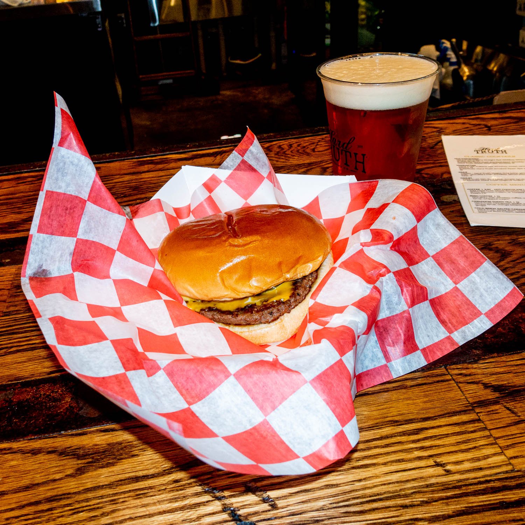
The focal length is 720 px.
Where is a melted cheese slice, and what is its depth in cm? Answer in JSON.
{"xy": [244, 302], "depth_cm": 46.4}
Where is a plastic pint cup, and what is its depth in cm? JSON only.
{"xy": [377, 112], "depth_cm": 51.2}
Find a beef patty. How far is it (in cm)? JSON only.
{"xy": [265, 307], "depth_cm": 46.1}
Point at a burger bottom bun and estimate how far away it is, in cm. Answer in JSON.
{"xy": [284, 321], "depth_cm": 46.0}
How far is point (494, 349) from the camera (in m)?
0.427
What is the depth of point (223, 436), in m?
0.362
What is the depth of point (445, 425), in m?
0.387
